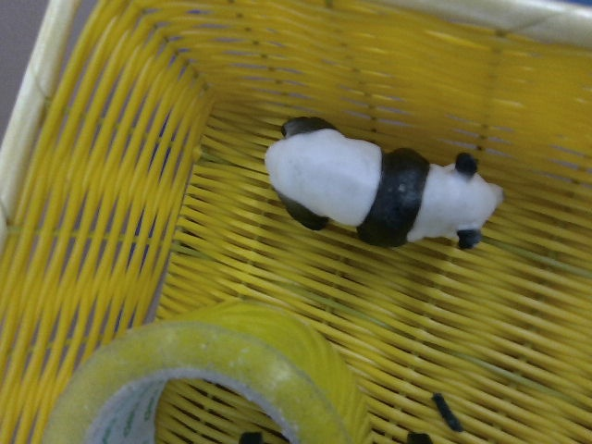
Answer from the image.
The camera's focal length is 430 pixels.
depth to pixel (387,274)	18.1 centimetres
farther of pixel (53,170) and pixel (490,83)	pixel (53,170)
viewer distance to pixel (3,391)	16.2 centimetres
